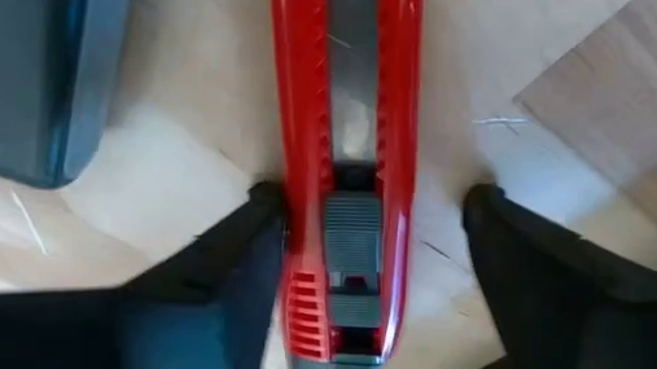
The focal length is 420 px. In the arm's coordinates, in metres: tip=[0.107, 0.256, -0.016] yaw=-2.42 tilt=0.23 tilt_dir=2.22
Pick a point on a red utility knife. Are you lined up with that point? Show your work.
Red utility knife: at (347, 97)
Where the gripper would land: (388, 207)
Gap right in the picture ≈ -0.011 m
Gap up in the picture ≈ 0.035 m
Picture right, in the arm's axes = (cos(yaw), sin(yaw)) = (cos(-2.42), sin(-2.42)) = (-0.751, -0.661)
Picture up, in the arm's axes = (-sin(yaw), cos(yaw)) = (0.661, -0.751)
Move = gap right * picture right + gap up * picture up = -0.011 * (-0.751, -0.661) + 0.035 * (0.661, -0.751) = (0.031, -0.019) m
New position = tip + move = (0.107, 0.256) + (0.031, -0.019) = (0.138, 0.237) m
Distance to move = sqrt(0.031^2 + (-0.019)^2) = 0.036 m
Lined up (within 0.02 m)? 0.036 >= 0.02, so no
